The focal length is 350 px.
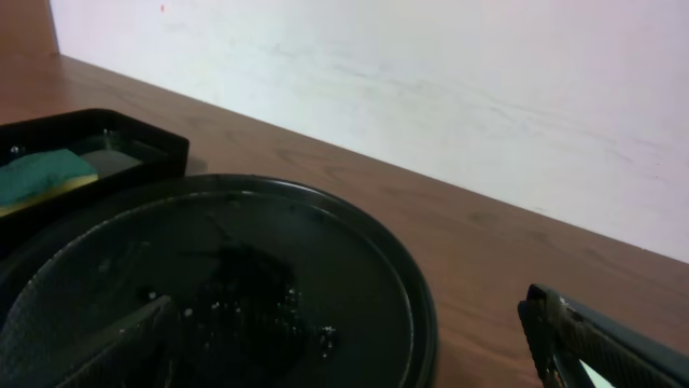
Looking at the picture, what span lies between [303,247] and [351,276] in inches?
2.50

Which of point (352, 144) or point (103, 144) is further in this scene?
point (352, 144)

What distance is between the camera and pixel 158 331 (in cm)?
8.5

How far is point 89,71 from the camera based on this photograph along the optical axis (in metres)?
0.774

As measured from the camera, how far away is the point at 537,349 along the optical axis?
3.49 inches

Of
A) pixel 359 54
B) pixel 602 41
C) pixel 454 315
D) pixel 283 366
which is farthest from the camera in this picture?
pixel 359 54

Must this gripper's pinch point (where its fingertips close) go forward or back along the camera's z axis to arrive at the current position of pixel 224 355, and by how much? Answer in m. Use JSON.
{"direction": "forward", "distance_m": 0.165}

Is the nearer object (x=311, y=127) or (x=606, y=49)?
(x=606, y=49)

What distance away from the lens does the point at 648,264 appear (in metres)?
0.481

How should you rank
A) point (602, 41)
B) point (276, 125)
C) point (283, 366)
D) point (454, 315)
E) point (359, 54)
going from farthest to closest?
point (276, 125)
point (359, 54)
point (602, 41)
point (454, 315)
point (283, 366)

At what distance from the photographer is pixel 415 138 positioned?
580 millimetres

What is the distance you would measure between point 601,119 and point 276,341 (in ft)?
1.643

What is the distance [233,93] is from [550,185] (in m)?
0.587

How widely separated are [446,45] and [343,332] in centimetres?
42.6

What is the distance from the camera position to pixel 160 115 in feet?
2.069

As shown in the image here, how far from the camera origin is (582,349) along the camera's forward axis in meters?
0.072

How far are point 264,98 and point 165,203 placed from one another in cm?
33.1

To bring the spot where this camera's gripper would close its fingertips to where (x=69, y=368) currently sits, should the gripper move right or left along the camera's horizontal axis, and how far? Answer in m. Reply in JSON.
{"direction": "left", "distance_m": 0.048}

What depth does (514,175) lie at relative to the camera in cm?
54.1

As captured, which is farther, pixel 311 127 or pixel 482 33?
pixel 311 127

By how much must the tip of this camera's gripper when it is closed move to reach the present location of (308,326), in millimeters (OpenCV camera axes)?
(-28, 78, 201)

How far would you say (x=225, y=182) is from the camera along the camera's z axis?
43.8 centimetres

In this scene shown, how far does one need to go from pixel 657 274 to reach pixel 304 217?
47.9 cm

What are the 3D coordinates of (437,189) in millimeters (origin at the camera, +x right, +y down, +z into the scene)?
(156, -6, 567)

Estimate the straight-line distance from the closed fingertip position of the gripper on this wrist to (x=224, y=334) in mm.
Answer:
216

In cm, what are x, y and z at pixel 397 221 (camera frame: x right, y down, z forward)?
(7.5, 3.8, 46.5)

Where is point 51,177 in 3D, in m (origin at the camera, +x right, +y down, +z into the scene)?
(-0.306, -0.016, 0.364)
